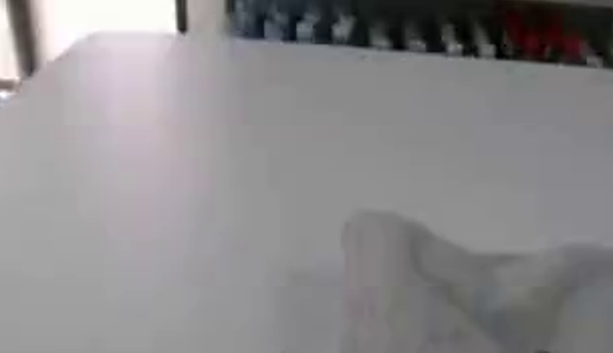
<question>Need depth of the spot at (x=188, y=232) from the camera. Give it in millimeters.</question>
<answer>311 mm</answer>
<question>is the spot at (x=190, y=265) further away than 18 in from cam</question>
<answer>No</answer>
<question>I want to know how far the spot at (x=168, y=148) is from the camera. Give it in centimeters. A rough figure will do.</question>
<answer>39 cm</answer>
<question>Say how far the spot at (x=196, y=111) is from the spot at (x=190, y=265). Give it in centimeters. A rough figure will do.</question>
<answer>17 cm</answer>
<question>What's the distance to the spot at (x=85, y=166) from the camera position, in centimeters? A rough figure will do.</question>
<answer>36 cm</answer>
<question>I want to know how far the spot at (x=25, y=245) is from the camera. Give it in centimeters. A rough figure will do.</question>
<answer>30 cm</answer>
